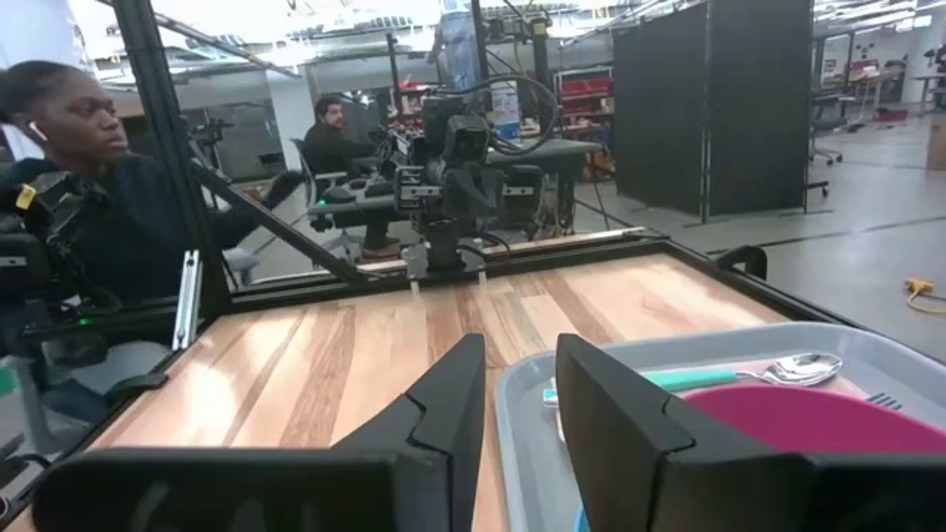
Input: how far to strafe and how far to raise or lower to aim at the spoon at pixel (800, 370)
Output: right by 269 mm, then down by 171 mm
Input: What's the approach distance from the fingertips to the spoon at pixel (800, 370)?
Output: 259 mm
